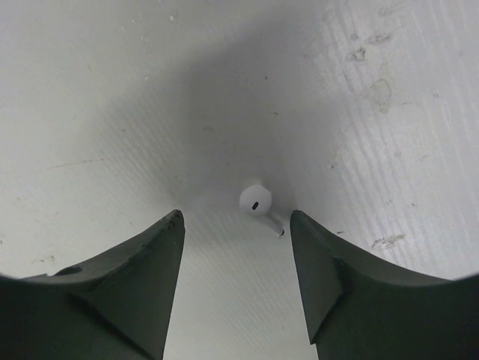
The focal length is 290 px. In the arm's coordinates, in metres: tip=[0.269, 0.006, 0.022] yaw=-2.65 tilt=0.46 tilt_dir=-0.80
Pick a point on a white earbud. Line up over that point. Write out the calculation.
White earbud: at (257, 198)
Spot straight below the gripper: (239, 209)
Offset right in the image ≈ 0.009 m
Offset up in the image ≈ 0.008 m
Image right, in the arm's axes = (cos(yaw), sin(yaw)) = (cos(-2.65), sin(-2.65)) = (-0.882, -0.472)
Image up, in the arm's axes = (-sin(yaw), cos(yaw)) = (0.472, -0.882)
Move = offset right × image right + offset up × image up = 0.009 × (-0.882, -0.472) + 0.008 × (0.472, -0.882) = (-0.004, -0.011) m
Target = tip + move = (0.269, 0.006) + (-0.004, -0.011) = (0.265, -0.005) m
Distance to move = √((-0.004)² + (-0.011)²) = 0.012 m
Lined up to begin with (within 0.02 m)? 0.012 < 0.02, so yes
